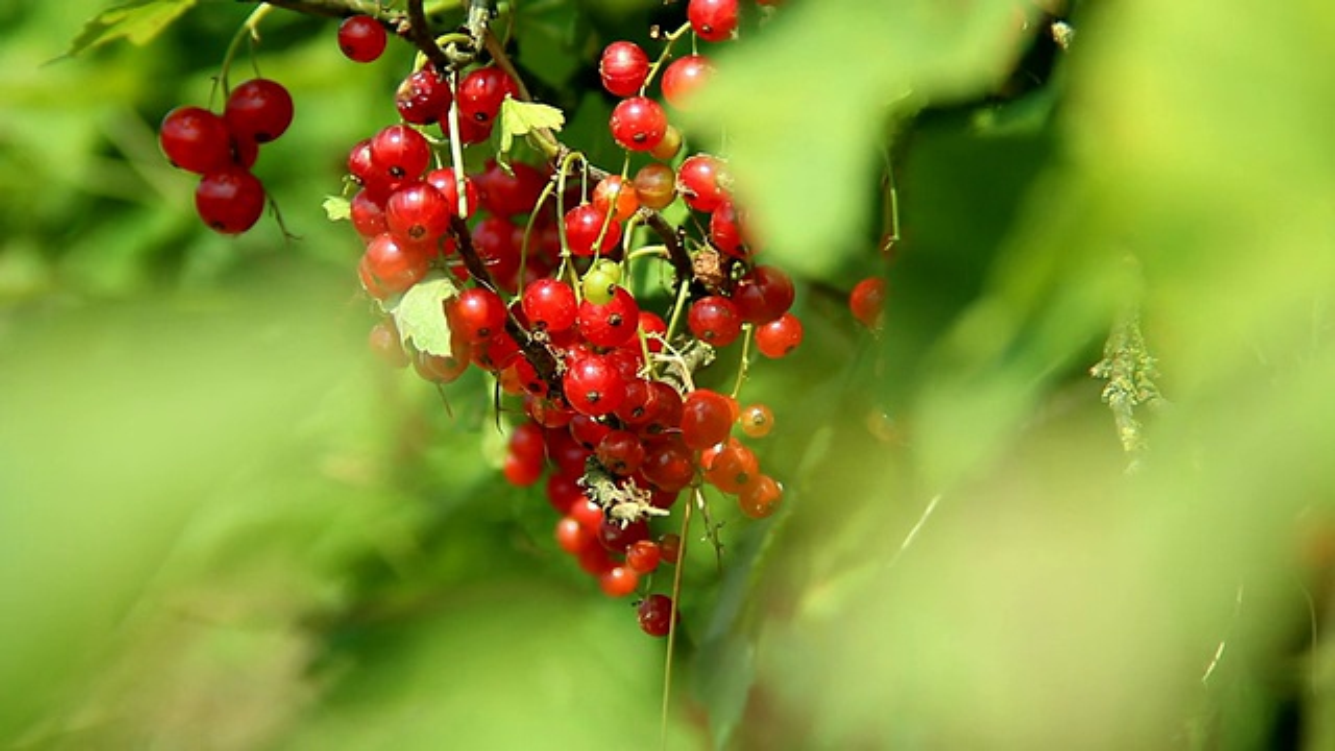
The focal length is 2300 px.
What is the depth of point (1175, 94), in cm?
16.8
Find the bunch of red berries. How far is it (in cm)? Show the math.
Pixel: (228, 151)
Edge pixels: (207, 224), (251, 80)
Size in the image = √((251 - 207)² + (224 - 80)²) = 151 px
True size ≈ 2.2 cm
Depth = focal length × true size / size in the image = 2300 × 2.2 / 151 = 33.5 cm
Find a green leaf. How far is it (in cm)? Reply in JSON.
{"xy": [426, 316], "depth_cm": 29.6}
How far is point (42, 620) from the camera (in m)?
0.227
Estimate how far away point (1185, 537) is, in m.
0.181
